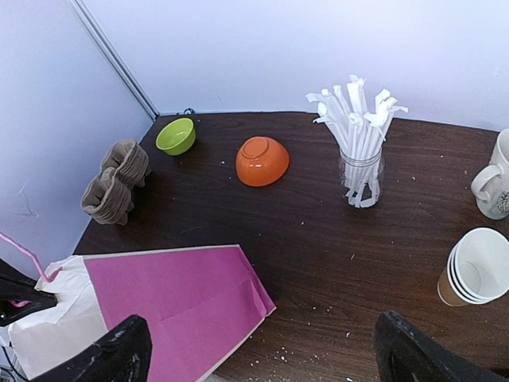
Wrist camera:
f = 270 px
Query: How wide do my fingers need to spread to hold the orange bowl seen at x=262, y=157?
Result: approx. 108 mm
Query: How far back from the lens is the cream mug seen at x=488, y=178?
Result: approx. 277 mm
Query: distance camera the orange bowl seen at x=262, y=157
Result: approx. 525 mm
